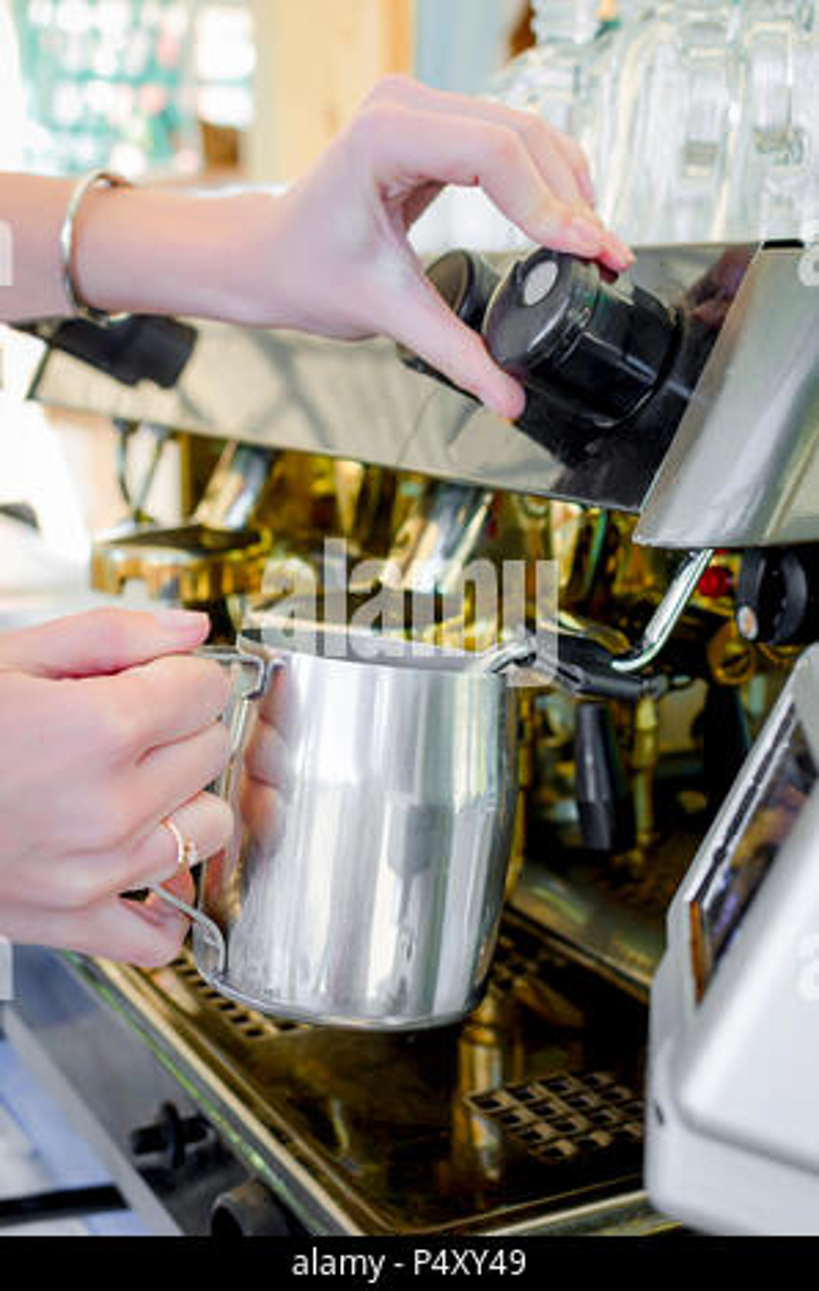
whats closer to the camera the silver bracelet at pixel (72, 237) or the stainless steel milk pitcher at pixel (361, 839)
The nearer one is the stainless steel milk pitcher.
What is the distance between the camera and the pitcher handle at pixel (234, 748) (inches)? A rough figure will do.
That's 27 inches.
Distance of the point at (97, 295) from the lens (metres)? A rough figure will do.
I'd estimate 0.91 metres.
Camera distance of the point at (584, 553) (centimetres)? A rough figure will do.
84 centimetres from the camera.
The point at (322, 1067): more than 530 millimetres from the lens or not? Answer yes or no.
yes
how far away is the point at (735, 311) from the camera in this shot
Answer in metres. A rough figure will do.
Maybe 0.66 metres.
